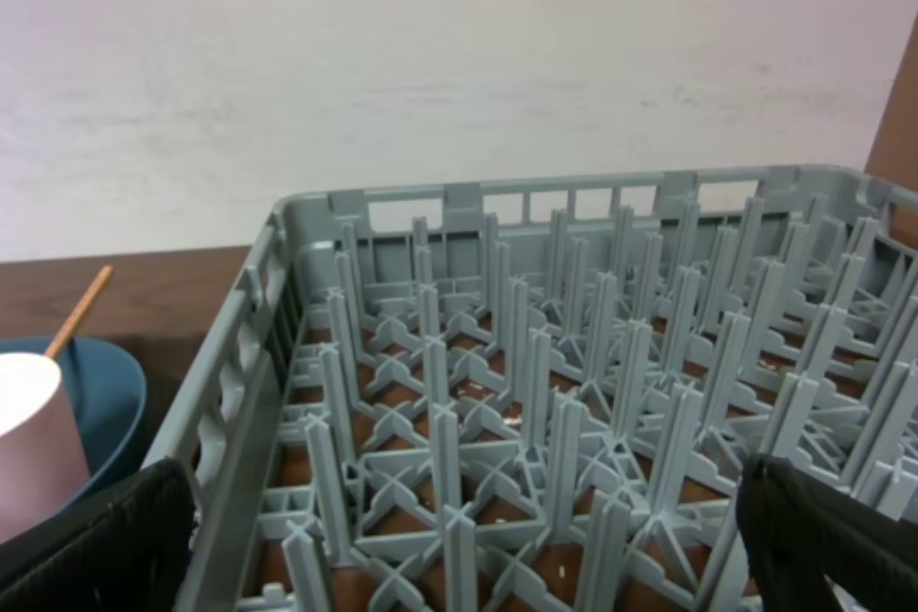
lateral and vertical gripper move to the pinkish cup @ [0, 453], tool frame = Left: 19 cm, down: 8 cm
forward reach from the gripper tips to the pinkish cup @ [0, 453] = 11 cm
